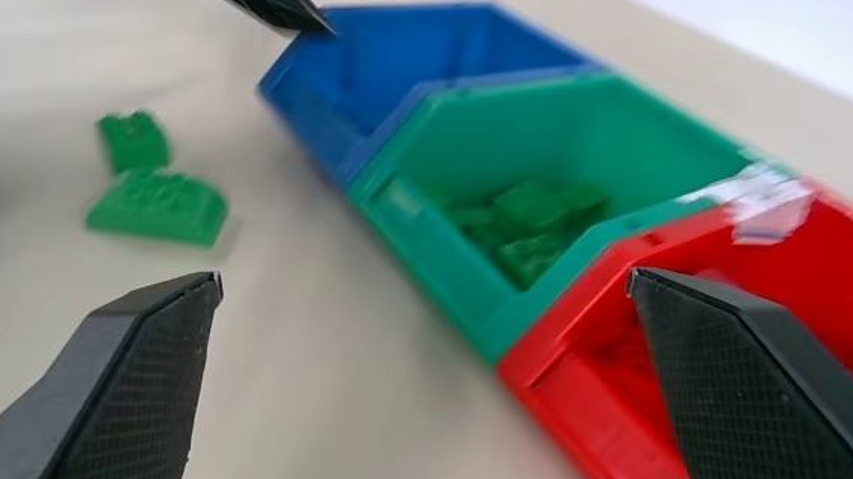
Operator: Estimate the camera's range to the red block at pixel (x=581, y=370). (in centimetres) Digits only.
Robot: 21.6
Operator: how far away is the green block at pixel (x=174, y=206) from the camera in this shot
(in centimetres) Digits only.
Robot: 29.1
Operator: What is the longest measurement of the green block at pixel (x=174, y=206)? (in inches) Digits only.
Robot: 2.3
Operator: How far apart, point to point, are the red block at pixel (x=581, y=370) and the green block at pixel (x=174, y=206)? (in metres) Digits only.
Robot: 0.202
